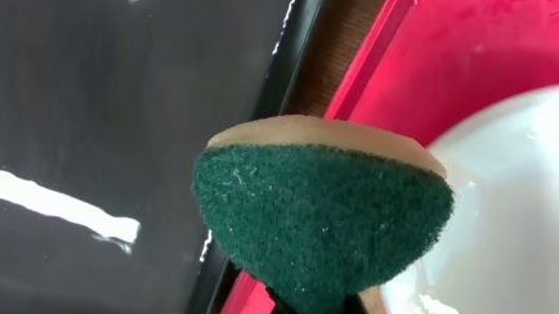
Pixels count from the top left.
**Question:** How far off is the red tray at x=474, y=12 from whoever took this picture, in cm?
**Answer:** Approximately 17.1cm.

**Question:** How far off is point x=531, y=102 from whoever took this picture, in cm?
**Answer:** Approximately 17.7cm.

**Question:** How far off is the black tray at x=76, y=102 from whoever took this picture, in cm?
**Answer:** Approximately 18.5cm.

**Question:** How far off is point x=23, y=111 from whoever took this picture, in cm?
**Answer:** Approximately 18.7cm.

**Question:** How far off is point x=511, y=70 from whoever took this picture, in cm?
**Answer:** Approximately 17.9cm.

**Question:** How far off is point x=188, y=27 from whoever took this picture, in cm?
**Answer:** Approximately 17.4cm.

